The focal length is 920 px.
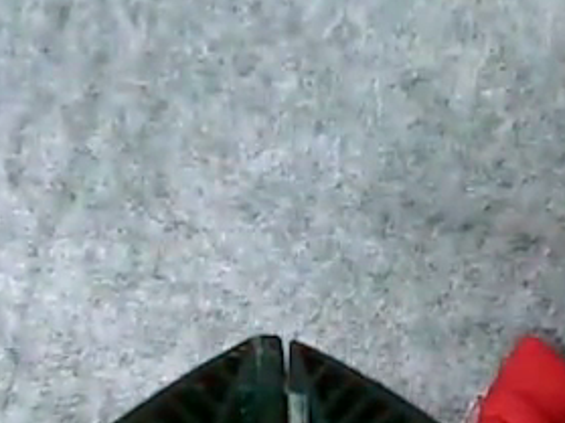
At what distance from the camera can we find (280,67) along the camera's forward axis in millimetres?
146

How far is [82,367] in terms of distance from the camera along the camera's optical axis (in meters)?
0.163

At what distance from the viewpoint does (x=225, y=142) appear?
0.491ft

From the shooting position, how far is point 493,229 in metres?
0.153

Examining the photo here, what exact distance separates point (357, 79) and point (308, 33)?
0.035 feet

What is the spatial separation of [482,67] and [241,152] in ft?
0.135

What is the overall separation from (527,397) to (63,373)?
81 millimetres

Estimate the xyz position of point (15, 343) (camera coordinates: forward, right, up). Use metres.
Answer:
(0.162, -0.046, -0.023)

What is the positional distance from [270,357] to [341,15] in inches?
2.15

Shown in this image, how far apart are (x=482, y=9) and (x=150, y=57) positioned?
0.173 feet

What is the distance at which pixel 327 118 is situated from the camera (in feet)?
0.486

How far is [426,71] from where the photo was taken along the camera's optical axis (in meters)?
0.146

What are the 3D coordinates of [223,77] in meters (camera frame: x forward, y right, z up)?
(0.147, -0.009, 0.021)

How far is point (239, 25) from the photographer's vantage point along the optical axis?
5.68 inches

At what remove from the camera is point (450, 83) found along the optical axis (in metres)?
0.146

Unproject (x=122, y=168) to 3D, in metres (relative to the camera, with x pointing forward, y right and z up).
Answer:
(0.152, -0.026, 0.007)

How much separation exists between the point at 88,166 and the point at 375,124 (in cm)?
4.7

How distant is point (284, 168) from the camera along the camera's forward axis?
0.495ft
